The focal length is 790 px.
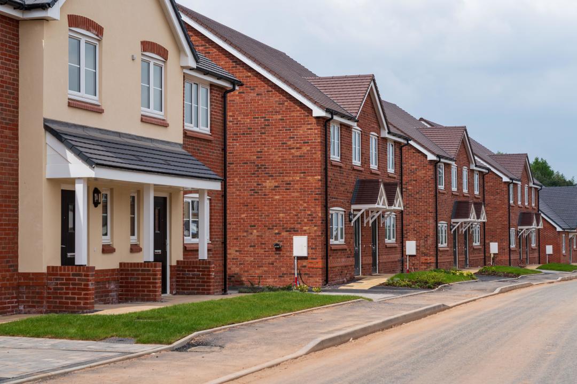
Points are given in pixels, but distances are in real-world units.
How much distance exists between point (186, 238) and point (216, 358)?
11053 mm

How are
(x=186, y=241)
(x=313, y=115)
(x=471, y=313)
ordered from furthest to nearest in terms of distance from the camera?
1. (x=313, y=115)
2. (x=186, y=241)
3. (x=471, y=313)

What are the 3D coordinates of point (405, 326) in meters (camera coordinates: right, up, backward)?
(2.32, -2.66, -15.58)

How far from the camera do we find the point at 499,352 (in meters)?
11.7

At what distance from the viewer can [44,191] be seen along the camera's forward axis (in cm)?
1523

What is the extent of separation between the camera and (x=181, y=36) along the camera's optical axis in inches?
783

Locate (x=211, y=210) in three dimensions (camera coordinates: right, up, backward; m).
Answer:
(-2.20, -0.53, -22.62)

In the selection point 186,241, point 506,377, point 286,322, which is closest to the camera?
point 506,377

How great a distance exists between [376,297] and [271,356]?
10.2 m

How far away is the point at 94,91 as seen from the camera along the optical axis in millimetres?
16969

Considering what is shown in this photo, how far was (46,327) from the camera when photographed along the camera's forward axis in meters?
12.6

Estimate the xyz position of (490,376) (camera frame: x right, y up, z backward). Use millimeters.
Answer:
(2467, -2258, -9602)

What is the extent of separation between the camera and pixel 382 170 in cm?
3259

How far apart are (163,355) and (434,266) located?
95.1ft

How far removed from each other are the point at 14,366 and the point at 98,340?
87.9 inches

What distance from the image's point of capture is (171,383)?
9078 mm

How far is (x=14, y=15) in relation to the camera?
15.1m

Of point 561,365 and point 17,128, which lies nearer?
point 561,365

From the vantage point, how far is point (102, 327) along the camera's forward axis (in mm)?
12648

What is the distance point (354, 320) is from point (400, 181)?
20.8 meters

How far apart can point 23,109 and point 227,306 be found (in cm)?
561

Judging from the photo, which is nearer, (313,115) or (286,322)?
(286,322)
